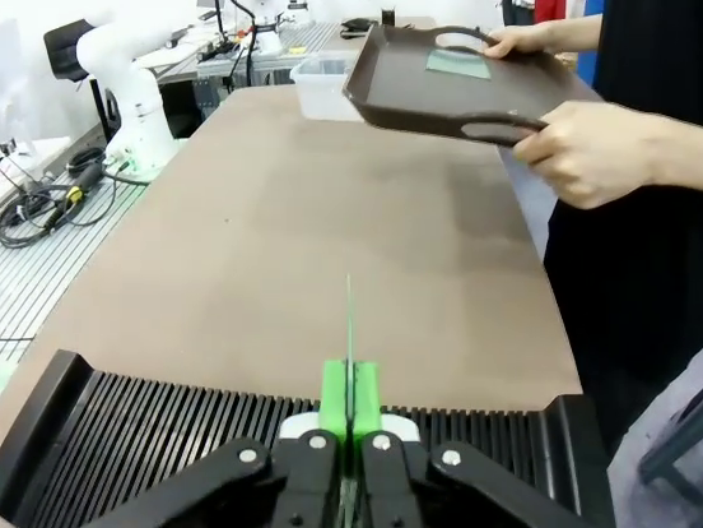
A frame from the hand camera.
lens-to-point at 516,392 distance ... 38.0 centimetres
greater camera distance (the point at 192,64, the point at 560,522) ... the point at 192,64
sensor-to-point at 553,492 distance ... 27.9 centimetres
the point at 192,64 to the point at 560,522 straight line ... 231.6 centimetres
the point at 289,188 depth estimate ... 68.1 centimetres
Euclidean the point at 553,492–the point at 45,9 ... 373.9 centimetres
